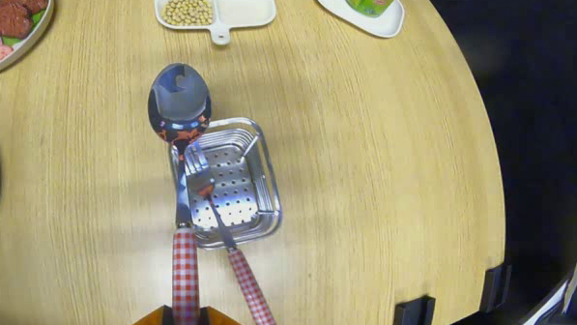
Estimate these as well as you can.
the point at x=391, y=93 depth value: 387 mm
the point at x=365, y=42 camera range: 397 mm
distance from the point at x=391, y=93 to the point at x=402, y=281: 259 mm
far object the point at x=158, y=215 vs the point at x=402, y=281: The point at x=402, y=281
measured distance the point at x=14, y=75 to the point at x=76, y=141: 166 mm
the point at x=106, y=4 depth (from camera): 336 mm
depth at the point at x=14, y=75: 289 mm
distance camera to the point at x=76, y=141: 292 mm
